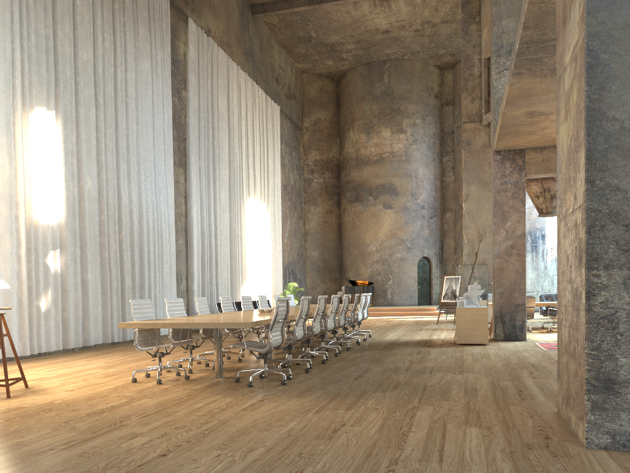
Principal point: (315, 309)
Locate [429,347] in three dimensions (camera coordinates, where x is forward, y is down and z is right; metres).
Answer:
(10.17, 0.70, 2.16)

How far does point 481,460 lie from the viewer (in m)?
3.41

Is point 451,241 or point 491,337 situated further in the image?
point 451,241

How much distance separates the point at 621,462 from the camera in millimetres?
3311

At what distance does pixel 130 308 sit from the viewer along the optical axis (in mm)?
12120

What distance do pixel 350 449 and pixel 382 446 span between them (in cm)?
23

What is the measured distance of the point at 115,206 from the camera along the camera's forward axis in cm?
1162

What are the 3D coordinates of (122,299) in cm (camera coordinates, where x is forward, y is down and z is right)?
(1188, -22, -422)

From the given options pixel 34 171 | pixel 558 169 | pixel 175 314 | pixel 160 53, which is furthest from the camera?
pixel 160 53

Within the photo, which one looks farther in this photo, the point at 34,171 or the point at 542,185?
the point at 542,185

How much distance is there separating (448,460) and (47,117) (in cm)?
960

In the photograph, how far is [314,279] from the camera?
2640cm

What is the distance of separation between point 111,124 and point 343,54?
15.5m

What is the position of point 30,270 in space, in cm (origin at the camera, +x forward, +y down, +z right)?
(931, -68, -490)

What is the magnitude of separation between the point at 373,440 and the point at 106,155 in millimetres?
9818

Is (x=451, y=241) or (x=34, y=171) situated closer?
(x=34, y=171)

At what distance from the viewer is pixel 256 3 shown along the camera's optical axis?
64.4 ft

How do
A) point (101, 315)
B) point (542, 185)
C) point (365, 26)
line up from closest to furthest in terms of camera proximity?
point (101, 315) < point (542, 185) < point (365, 26)

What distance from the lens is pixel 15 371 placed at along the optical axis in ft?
26.0

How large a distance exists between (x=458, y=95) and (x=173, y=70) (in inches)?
610

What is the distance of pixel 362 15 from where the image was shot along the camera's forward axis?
20594 mm

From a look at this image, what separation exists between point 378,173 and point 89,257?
55.3 ft

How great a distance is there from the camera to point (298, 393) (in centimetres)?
574
